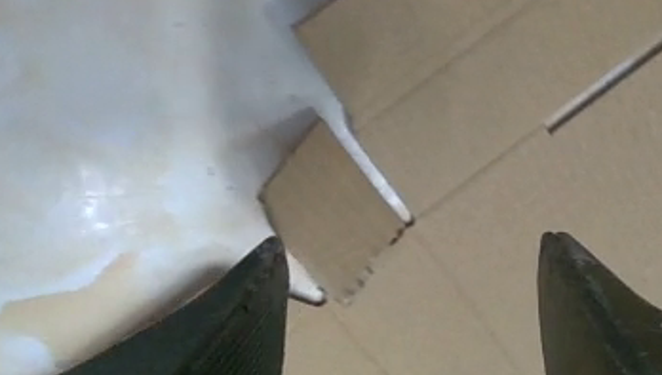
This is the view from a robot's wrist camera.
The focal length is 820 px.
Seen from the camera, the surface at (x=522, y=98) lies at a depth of 19.6 cm.
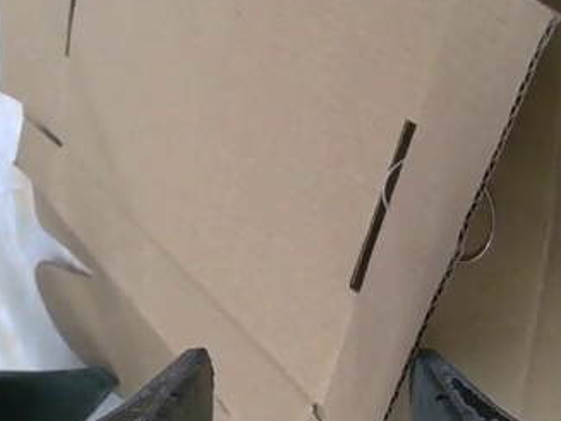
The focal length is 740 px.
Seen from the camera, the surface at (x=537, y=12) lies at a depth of 16.3 cm.
